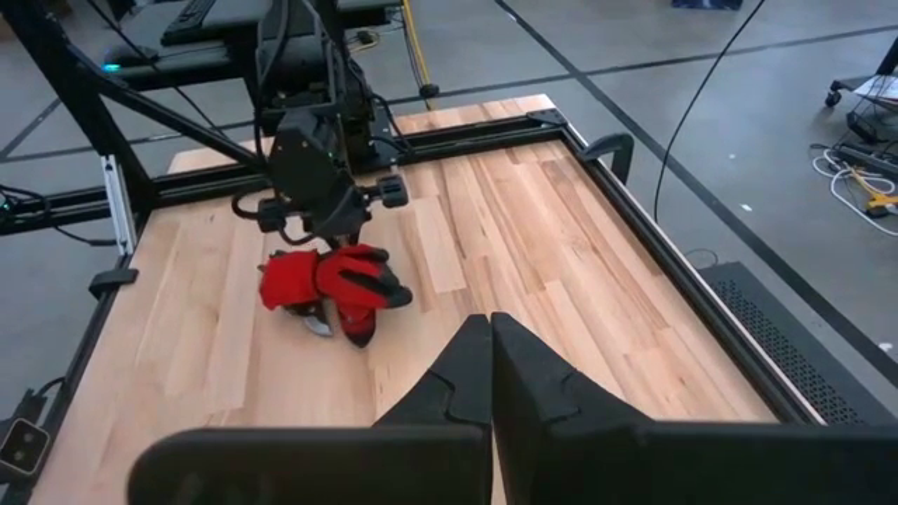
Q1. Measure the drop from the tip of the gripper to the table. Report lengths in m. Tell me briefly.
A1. The tips are 0.355 m up.

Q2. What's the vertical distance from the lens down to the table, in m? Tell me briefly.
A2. It's 0.446 m up.

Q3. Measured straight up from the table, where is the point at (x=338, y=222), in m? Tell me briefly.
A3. It's 0.131 m up.

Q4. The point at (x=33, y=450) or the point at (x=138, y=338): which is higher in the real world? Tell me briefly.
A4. The point at (x=33, y=450) is higher.

